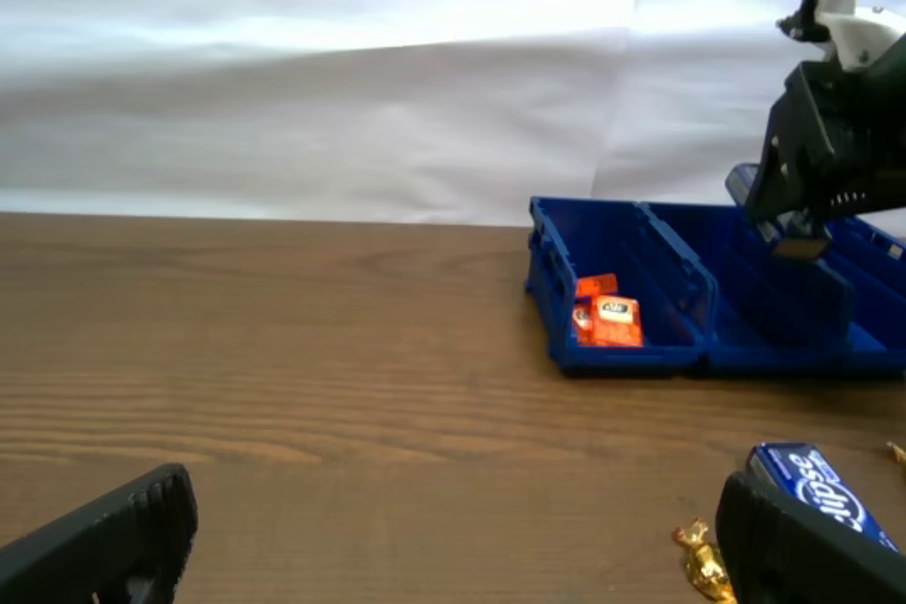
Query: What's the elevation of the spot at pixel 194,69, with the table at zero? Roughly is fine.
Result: 16 cm
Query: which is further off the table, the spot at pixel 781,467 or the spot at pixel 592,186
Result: the spot at pixel 592,186
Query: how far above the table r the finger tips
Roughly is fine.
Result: 17 cm
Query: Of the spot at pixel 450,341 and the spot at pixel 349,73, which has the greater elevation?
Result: the spot at pixel 349,73
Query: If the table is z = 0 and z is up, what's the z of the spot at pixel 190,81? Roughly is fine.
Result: 14 cm
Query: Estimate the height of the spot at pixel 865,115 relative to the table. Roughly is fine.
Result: 20 cm
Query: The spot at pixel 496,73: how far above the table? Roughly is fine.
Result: 17 cm
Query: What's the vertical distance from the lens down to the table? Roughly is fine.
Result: 25 cm
